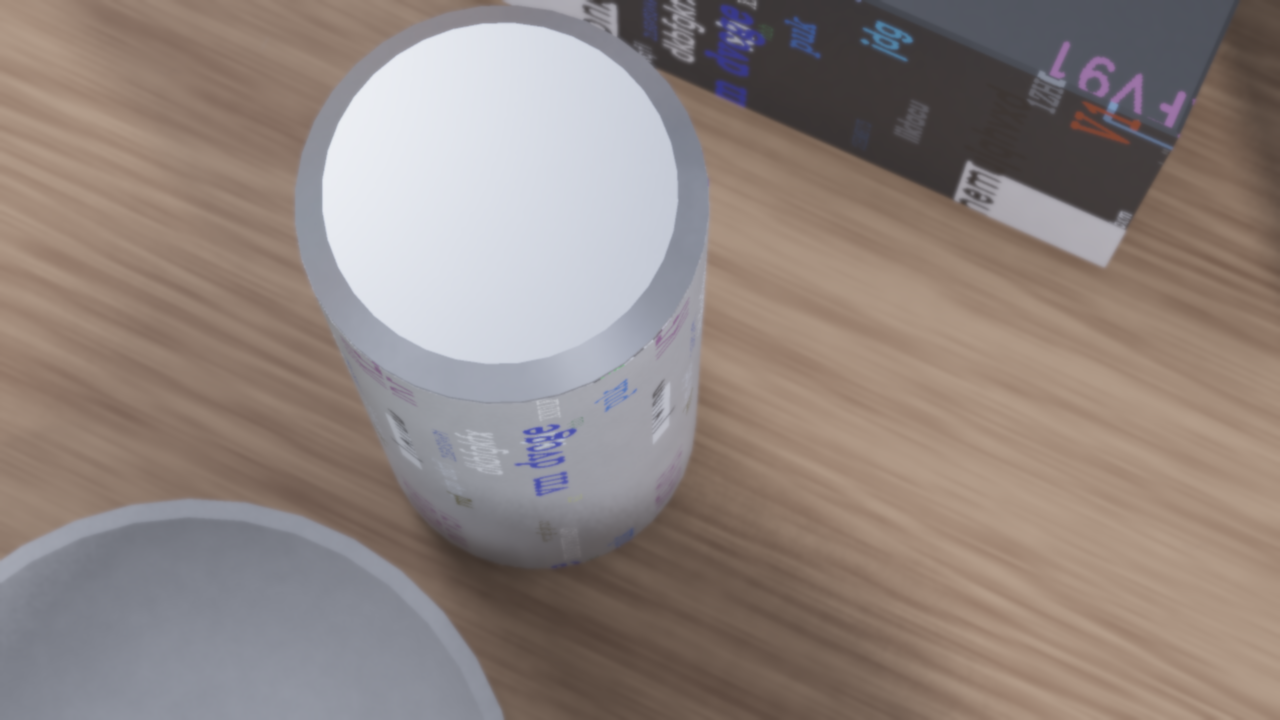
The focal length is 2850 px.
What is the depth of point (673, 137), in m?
0.363
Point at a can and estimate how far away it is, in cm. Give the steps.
Location: (514, 275)
Edge pixels: (345, 362), (708, 200)
Span in the image = sqrt((708 - 345)**2 + (362 - 200)**2) = 398 px
Physical span ~ 5.3 cm
Depth = focal length * physical span / span in the image = 2850 * 5.3 / 398 = 38.0 cm
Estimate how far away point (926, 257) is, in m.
0.497
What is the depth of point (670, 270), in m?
0.359
